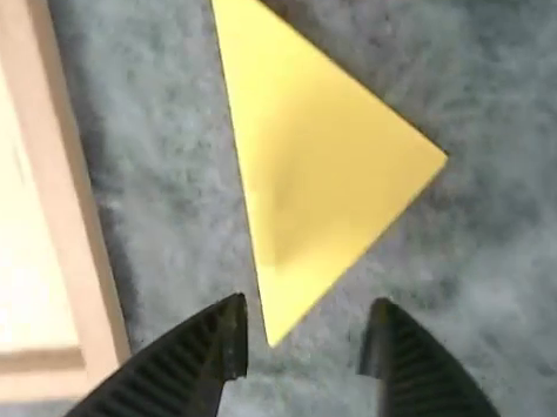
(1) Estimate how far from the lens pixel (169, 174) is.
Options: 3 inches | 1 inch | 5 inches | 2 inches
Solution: 5 inches
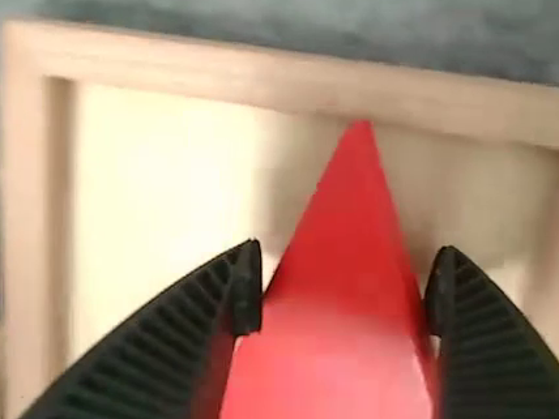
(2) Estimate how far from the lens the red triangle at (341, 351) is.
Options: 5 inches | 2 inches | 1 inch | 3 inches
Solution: 5 inches
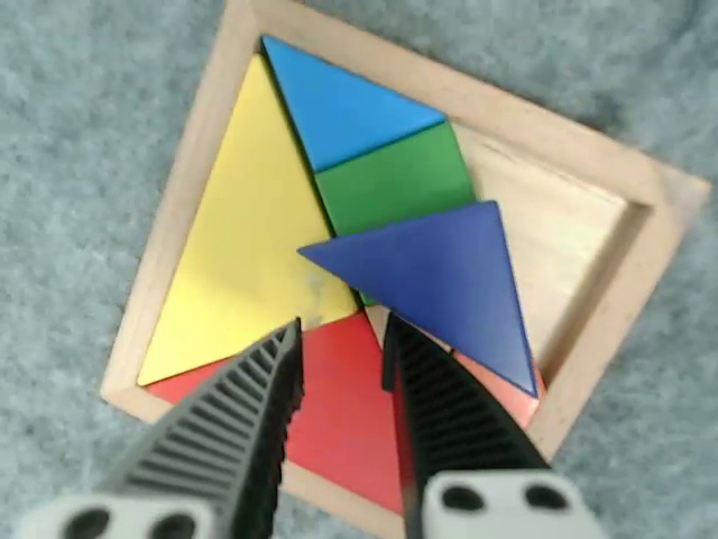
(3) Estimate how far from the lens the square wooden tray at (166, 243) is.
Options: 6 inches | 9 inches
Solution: 6 inches
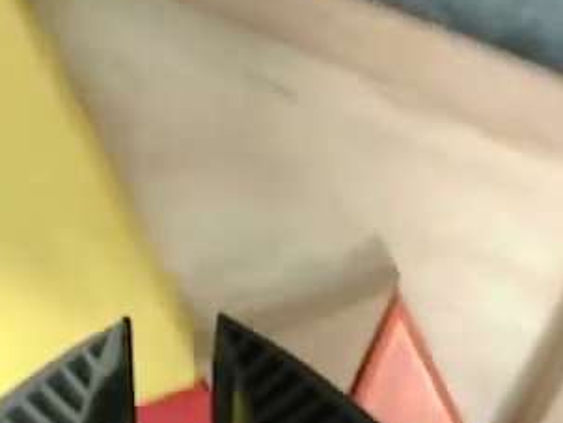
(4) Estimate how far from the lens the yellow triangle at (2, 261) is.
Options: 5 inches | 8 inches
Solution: 5 inches
